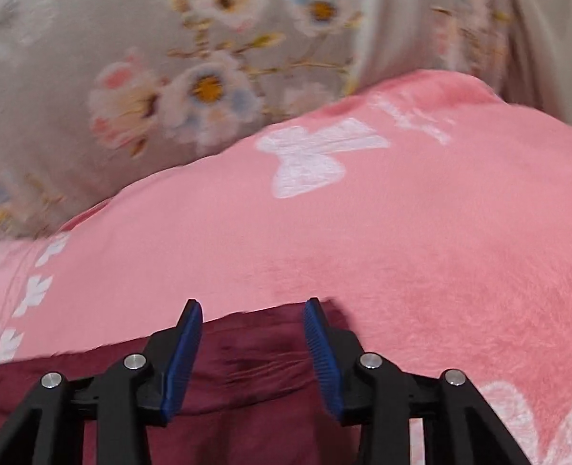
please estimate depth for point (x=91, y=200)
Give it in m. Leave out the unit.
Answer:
0.595
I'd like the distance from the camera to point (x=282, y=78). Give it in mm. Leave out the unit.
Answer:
571
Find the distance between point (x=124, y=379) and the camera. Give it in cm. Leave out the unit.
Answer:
6.3
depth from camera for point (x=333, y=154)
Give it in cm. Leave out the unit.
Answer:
46.4
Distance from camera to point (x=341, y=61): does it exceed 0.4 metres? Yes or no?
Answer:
Yes.
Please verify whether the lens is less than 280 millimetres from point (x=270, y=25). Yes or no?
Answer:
No.
